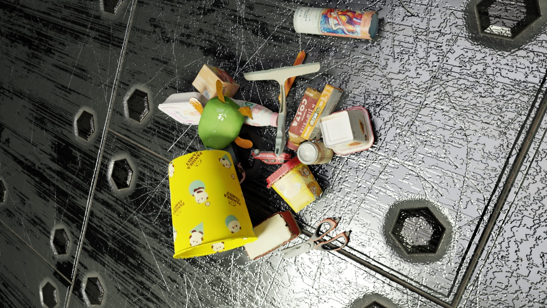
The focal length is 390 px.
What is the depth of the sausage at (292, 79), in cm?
112.1
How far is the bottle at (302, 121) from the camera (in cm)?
108.4
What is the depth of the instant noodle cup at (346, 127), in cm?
99.1
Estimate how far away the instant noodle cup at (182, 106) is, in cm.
125.3
